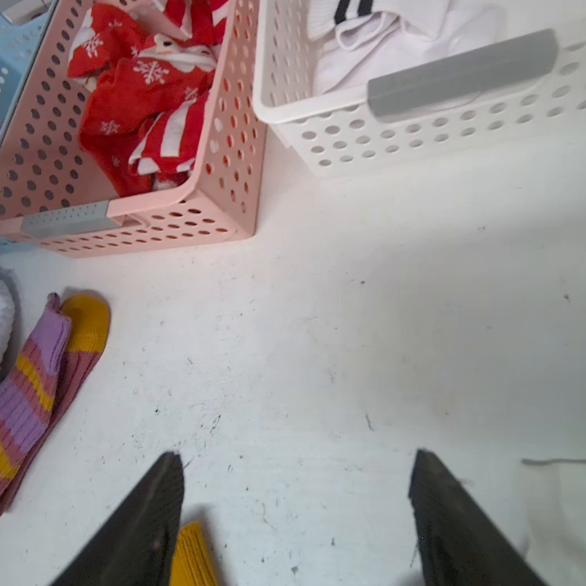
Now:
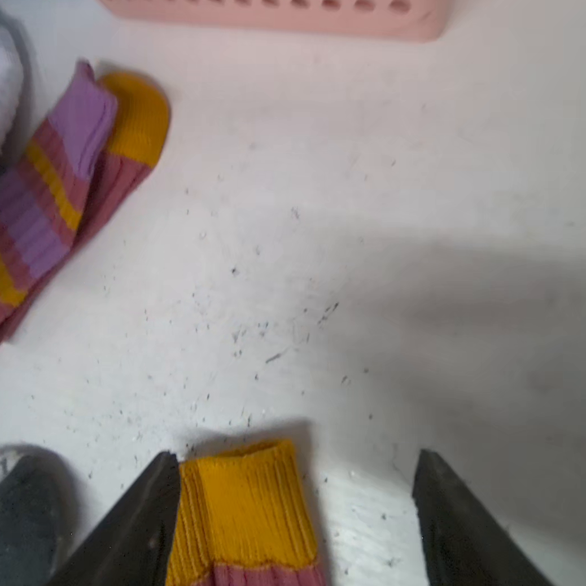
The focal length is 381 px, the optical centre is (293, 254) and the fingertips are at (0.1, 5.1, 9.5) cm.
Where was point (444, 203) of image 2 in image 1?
[270, 332]
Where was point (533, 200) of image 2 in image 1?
[316, 319]
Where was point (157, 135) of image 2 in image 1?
[102, 330]
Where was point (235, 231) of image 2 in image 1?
[155, 383]
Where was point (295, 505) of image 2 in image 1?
[201, 568]
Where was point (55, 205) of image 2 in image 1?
[37, 396]
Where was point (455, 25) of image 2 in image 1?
[262, 225]
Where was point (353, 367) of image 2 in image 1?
[233, 457]
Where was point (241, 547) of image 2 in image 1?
out of view
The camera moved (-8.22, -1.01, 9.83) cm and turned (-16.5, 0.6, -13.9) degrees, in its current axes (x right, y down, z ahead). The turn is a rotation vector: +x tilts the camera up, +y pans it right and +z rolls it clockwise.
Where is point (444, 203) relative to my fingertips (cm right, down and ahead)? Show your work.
Match in image 1: (270, 332)
Lens distortion: small
Without the rotation = (270, 332) rotated by (16.5, -0.6, 13.9) degrees = (262, 214)
Shift in x = 262 - 444 = -182 px
Pixels from centre = 262 - 293 = -31 px
Depth = (focal length × move right - pixels from centre × move ahead) / shift = (381 × (-8.22) - (-31) × 9.83) / (-182) = (-3131.82 - (-304.73)) / (-182) = -2827.09 / (-182) = 15.5 cm
Right of the camera ≈ 6.2 cm
Down from the camera ≈ -1.9 cm
From the fingertips = (right, down, depth) - fingertips = (6.2, -1.9, 15.5) - (0.1, 5.1, 9.5) = (6.1, -7.0, 6.0) cm
Between the fingers? no
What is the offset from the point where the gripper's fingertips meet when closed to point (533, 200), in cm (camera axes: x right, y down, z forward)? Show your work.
Match in image 1: (316, 319)
Lens distortion: small
Without the rotation = (316, 319) rotated by (16.5, -0.6, 13.9) degrees = (309, 213)
Shift in x = 309 - 533 = -224 px
Pixels from centre = 309 - 293 = 16 px
Depth = (focal length × move right - pixels from centre × move ahead) / shift = (381 × (-8.22) - 16 × 9.83) / (-224) = (-3131.82 - 157.28) / (-224) = -3289.1 / (-224) = 14.7 cm
Right of the camera ≈ 9.3 cm
Down from the camera ≈ -1.9 cm
From the fingertips = (right, down, depth) - fingertips = (9.3, -1.9, 14.7) - (0.1, 5.1, 9.5) = (9.2, -7.0, 5.2) cm
Between the fingers? no
